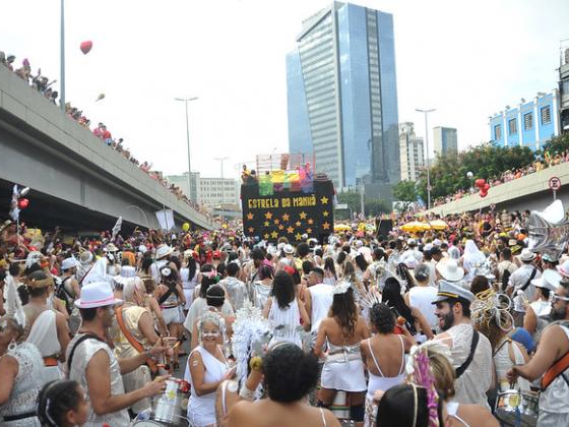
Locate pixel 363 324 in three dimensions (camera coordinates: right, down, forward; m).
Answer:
(0.78, 1.10, 5.76)

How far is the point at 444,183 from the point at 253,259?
58.3 m

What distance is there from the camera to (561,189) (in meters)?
30.3

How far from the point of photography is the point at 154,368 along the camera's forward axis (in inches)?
209

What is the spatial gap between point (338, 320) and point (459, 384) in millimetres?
1675

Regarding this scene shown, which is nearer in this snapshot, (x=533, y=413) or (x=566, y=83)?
(x=533, y=413)

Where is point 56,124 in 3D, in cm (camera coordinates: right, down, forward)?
(-723, -282, 1850)

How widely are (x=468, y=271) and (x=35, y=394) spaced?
9.02 metres

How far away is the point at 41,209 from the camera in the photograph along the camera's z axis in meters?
27.8

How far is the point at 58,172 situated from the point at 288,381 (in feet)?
66.3

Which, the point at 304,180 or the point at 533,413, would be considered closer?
the point at 533,413

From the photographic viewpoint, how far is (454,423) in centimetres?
283

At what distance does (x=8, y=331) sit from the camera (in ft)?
15.0

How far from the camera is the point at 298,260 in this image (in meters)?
11.9

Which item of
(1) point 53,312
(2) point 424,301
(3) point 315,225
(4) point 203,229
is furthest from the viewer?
(4) point 203,229

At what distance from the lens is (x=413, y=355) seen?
267 centimetres

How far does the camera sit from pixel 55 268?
1317 cm

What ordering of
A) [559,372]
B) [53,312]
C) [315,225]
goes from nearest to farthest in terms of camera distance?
[559,372] → [53,312] → [315,225]

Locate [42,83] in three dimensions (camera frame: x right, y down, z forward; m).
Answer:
(-8.05, -4.30, 19.37)

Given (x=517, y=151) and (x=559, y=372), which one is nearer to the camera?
(x=559, y=372)

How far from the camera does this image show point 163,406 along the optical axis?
4220 mm

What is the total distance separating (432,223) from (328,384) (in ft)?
68.2

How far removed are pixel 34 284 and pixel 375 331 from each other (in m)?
3.28
